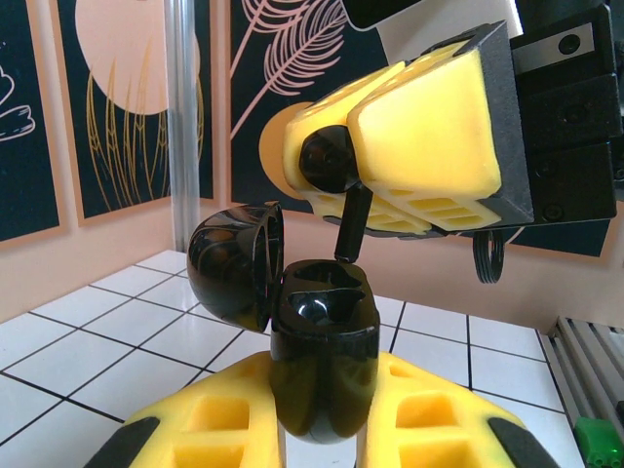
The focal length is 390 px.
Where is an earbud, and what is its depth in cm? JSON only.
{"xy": [332, 162], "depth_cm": 8.6}
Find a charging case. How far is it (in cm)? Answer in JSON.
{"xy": [321, 342], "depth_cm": 6.3}
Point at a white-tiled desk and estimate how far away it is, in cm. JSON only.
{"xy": [97, 331], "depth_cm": 51.6}
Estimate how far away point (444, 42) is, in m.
0.12
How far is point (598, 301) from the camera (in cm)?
61.4
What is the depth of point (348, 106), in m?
0.09
